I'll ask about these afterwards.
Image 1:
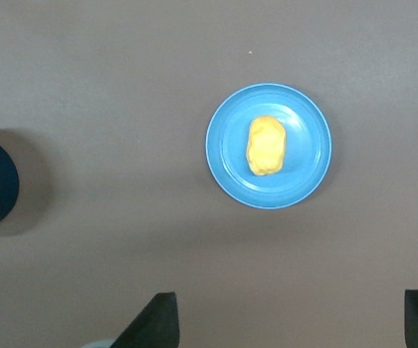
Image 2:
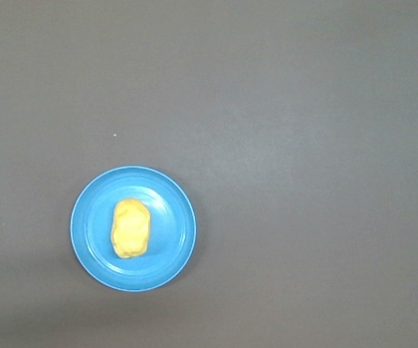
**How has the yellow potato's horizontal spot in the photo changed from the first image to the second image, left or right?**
left

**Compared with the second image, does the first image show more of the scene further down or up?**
down

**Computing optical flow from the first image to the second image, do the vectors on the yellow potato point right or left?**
left

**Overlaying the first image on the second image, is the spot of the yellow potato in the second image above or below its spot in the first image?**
below

